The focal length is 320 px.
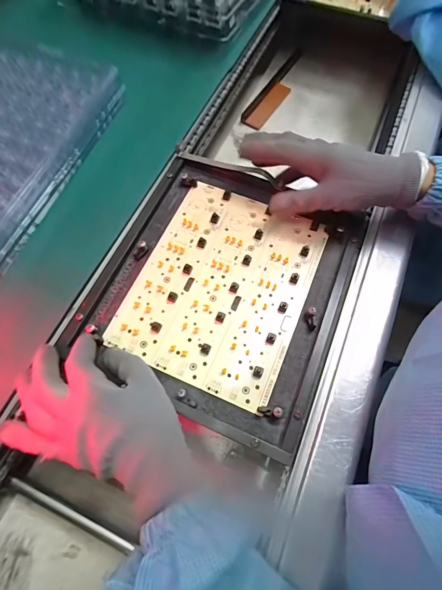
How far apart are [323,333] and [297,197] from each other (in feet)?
0.455

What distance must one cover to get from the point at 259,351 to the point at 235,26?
0.425 m

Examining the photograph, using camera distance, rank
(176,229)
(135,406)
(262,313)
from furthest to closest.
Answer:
(176,229)
(262,313)
(135,406)

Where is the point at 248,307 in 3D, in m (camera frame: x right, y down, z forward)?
(0.028, 0.012, 0.329)

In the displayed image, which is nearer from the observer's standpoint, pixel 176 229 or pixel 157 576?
pixel 157 576

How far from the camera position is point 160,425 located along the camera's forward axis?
25.9cm

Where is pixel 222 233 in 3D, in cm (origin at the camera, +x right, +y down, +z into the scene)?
(0.1, -6.8, 36.0)

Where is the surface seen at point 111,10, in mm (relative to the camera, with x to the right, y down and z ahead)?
(-157, -407, 464)

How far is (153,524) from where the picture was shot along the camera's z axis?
21.7 cm

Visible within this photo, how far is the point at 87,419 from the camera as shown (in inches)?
9.40

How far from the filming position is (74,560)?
0.332 m

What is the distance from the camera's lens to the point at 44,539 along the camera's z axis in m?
0.338

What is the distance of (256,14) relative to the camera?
0.462 meters

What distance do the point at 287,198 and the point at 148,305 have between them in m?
0.177

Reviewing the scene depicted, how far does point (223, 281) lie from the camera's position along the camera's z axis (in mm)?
339

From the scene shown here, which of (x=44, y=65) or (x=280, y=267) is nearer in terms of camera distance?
(x=280, y=267)

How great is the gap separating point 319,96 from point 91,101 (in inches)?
15.63

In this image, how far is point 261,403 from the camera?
0.965 ft

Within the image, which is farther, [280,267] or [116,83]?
[116,83]

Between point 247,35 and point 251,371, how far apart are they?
1.539 ft

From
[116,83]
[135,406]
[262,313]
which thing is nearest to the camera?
[135,406]

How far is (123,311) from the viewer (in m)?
0.327
